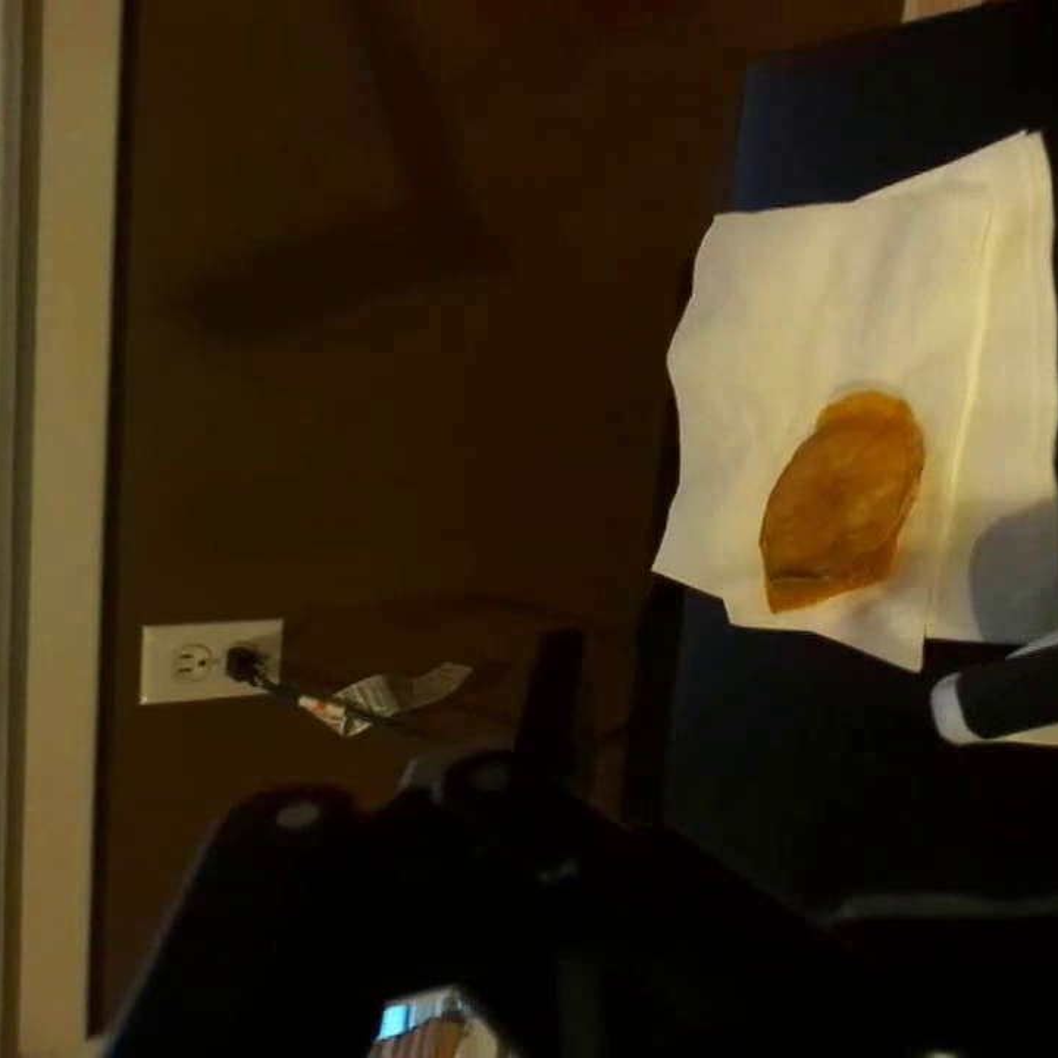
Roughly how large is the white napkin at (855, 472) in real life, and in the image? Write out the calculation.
Real size ≈ 17.2 cm
Opposite edges: (851, 203), (859, 648)
Size in pixels = √((859 - 851)² + (648 - 203)²) = 445 px
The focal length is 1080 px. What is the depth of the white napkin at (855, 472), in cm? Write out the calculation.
Depth = focal length × real size / size in pixels = 1080 × 17.2 / 445 = 41.7 cm
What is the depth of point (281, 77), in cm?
88.6
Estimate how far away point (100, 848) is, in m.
0.938
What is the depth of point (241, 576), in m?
0.959
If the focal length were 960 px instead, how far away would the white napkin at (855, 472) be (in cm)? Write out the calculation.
Depth = focal length × real size / size in pixels = 960 × 17.2 / 445 = 37.1 cm
